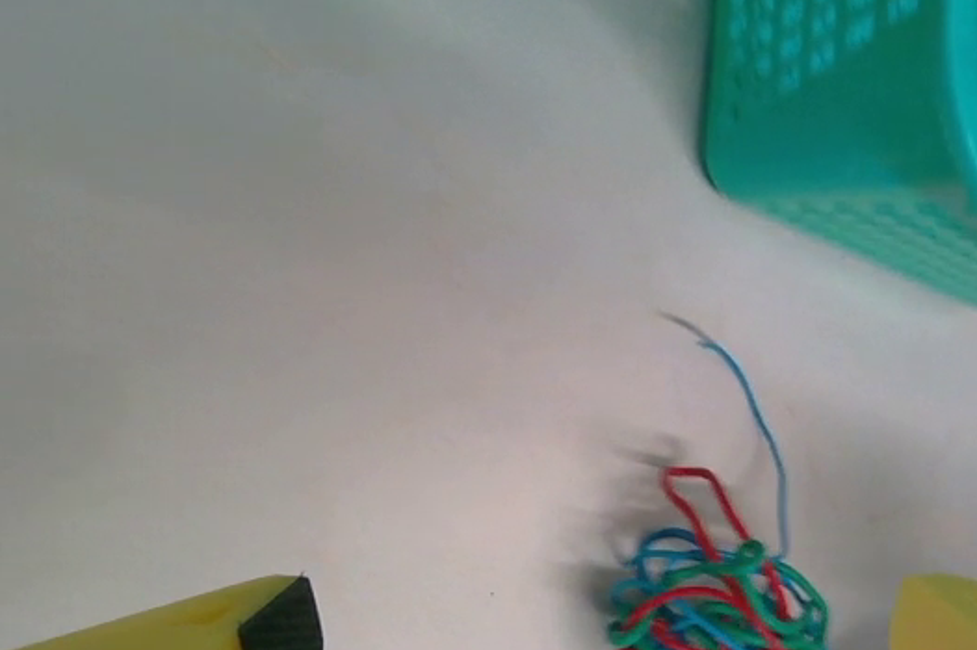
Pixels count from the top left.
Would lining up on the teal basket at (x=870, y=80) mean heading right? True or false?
true
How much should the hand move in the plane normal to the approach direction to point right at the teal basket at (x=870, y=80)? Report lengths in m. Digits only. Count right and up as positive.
0.064, 0.052
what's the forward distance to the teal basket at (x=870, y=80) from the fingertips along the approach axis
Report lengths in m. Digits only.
0.115
